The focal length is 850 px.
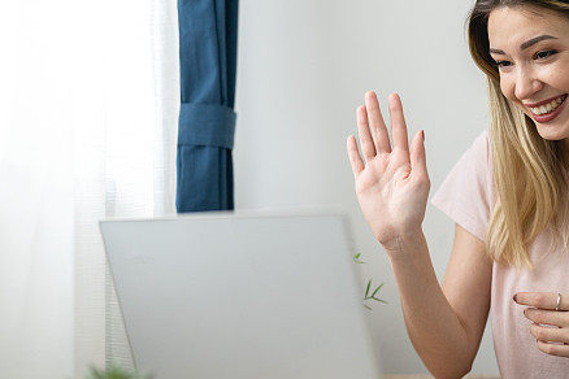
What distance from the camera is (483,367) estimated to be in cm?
188

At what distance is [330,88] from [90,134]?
0.93m

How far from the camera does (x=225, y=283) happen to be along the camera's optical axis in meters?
0.80

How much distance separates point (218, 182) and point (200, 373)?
0.70 meters

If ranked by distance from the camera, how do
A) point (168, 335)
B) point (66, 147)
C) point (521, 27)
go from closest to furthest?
point (168, 335) → point (66, 147) → point (521, 27)

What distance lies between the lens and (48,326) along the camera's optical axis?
3.23 ft

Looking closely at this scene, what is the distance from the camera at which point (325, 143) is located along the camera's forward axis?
1.97 metres

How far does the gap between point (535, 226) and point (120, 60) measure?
2.22 ft

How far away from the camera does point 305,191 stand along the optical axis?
1.98 m

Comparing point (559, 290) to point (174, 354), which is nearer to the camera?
point (174, 354)

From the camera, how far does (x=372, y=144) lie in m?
1.17

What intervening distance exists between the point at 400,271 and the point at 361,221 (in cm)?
71

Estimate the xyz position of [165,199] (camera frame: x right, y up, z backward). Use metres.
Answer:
(-0.19, -0.02, -1.43)

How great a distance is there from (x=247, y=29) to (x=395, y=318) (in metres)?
0.75

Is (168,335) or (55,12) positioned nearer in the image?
(168,335)

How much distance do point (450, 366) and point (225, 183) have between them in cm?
53

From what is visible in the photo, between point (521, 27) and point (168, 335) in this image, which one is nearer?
point (168, 335)

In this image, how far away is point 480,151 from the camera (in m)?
1.46

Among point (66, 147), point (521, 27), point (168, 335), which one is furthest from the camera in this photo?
point (521, 27)

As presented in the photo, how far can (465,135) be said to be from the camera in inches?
75.4

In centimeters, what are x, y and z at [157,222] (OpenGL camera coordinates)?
(-12, -3, -85)

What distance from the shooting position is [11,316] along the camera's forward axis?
93cm

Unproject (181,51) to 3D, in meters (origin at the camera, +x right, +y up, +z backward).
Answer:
(-0.17, 0.23, -1.48)
